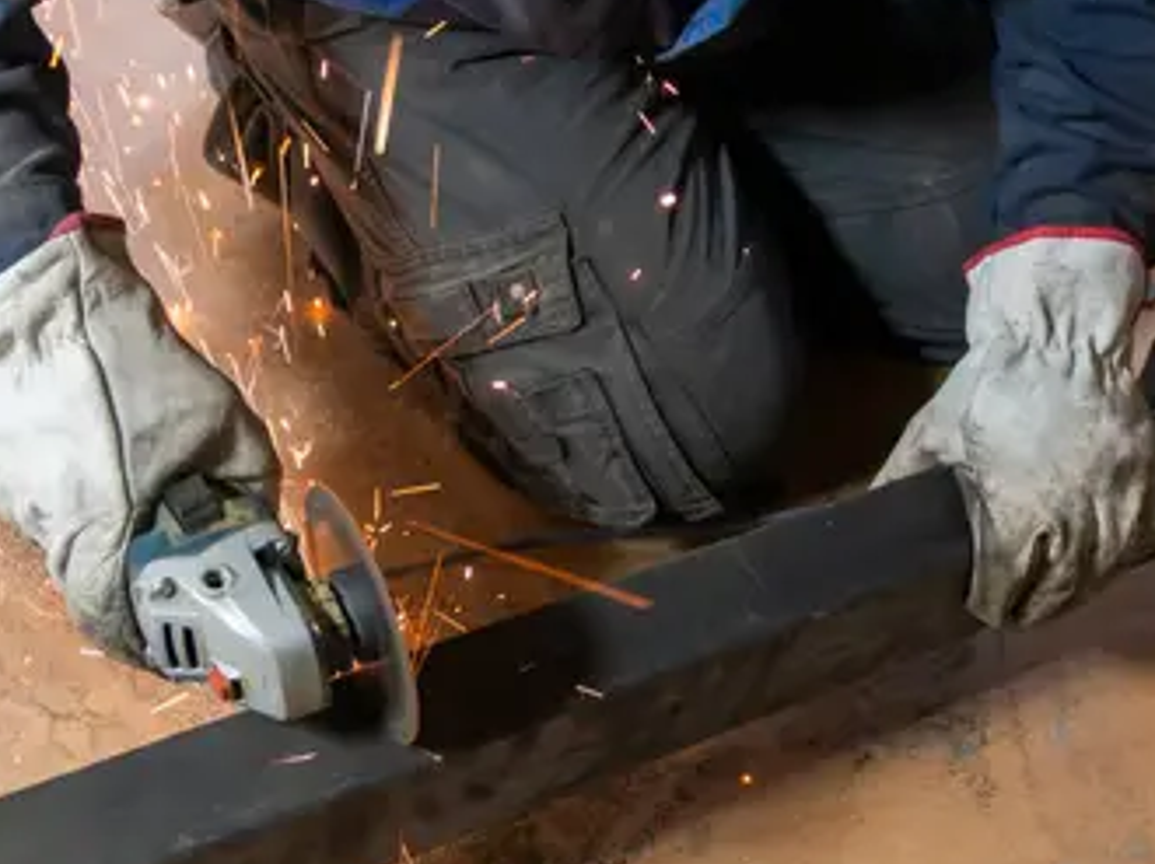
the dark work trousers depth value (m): 1.61
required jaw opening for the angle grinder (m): 0.10
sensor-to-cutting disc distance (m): 1.23
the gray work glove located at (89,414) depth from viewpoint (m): 1.32
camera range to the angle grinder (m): 1.21
